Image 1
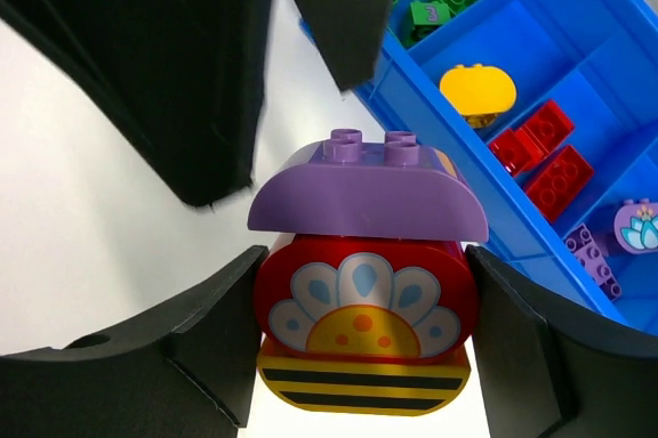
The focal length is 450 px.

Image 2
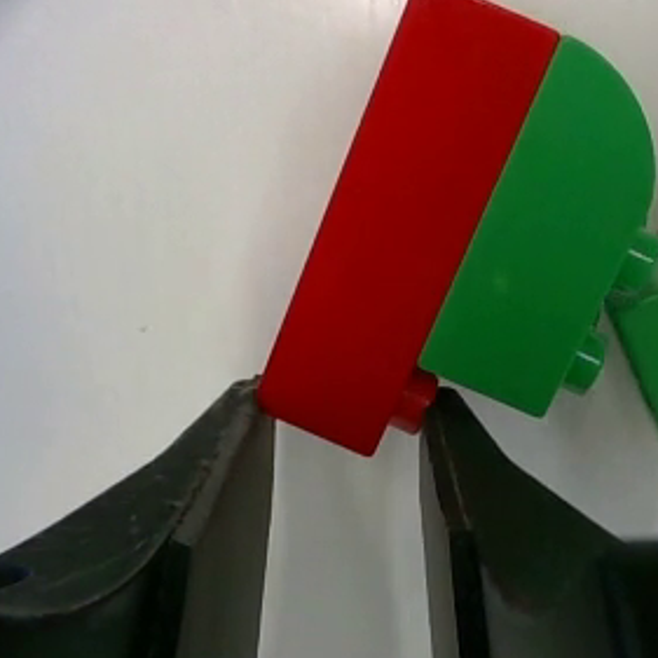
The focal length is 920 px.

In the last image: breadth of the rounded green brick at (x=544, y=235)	0.020 m.
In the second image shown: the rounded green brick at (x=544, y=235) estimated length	0.046 m.
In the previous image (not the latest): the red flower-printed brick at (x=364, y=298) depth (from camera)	0.120 m.
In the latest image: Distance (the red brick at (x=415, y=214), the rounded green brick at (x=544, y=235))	0.017 m.
